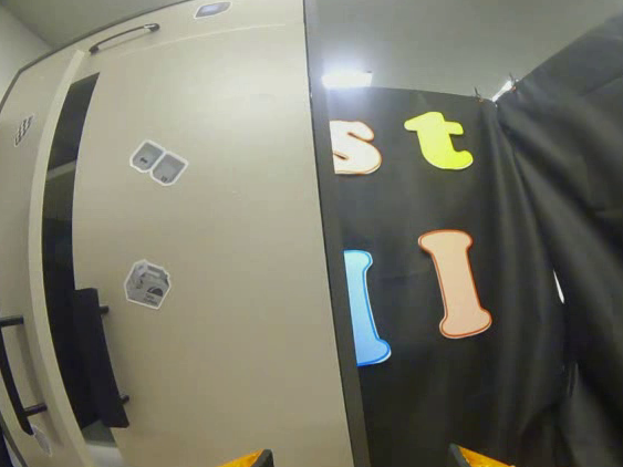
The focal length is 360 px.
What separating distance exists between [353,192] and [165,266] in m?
0.696

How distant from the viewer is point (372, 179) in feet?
3.117

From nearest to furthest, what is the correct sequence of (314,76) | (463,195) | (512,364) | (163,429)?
(163,429), (314,76), (512,364), (463,195)

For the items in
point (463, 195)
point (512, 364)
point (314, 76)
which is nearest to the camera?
point (314, 76)

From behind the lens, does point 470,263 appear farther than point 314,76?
Yes

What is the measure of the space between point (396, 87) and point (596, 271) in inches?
36.94

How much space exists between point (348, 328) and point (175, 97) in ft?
1.030

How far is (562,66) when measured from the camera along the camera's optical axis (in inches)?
28.25

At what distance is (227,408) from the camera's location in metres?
0.279

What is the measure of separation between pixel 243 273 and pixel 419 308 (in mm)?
634

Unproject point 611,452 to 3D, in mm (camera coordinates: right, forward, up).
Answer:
(770, 481, -591)

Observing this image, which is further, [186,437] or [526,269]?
[526,269]

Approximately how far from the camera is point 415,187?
95.8 cm

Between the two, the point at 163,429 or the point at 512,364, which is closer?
the point at 163,429

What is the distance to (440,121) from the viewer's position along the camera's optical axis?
1089mm

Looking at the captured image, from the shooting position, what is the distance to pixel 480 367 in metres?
0.789

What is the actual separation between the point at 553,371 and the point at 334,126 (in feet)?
3.382

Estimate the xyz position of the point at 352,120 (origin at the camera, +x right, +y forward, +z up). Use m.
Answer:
(0.114, 1.041, 0.404)

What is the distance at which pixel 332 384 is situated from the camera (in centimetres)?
30.2

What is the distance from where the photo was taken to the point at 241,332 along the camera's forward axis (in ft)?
0.963

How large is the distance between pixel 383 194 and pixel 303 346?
704 millimetres

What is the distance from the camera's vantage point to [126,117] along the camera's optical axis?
1.003ft

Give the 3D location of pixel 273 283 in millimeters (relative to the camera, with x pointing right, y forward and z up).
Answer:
(-34, 307, -49)
